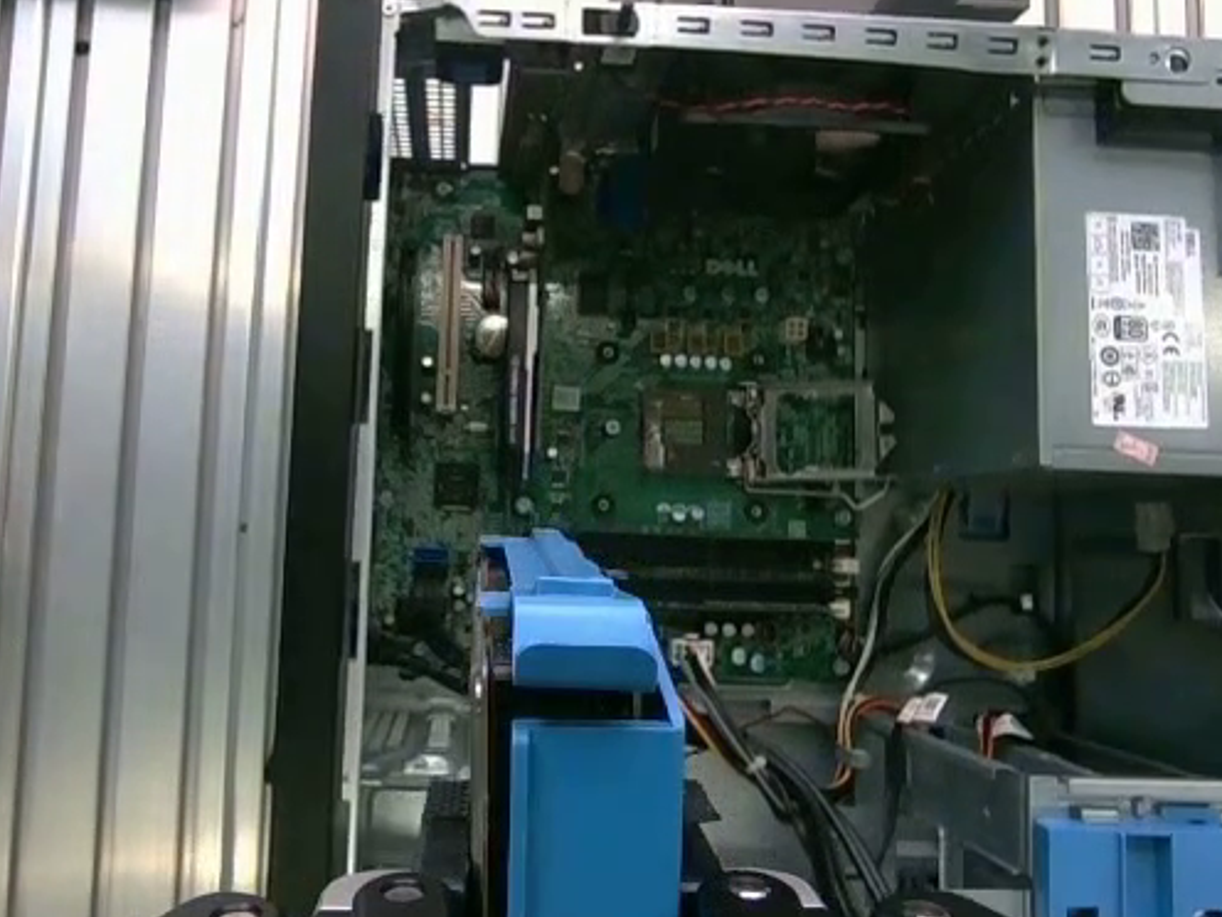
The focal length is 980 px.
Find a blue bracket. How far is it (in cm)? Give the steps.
Position in the image: (594, 782)
Opposite edges: (511, 746), (683, 730)
Apparent span = √((683 - 511)² + (746 - 730)²) = 173 px
Physical span ≈ 2.0 cm
Distance from the camera = focal length · physical span / apparent span = 980 · 2.0 / 173 = 11.3 cm
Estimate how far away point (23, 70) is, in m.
0.504
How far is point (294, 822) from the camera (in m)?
0.303
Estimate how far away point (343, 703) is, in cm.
31.1
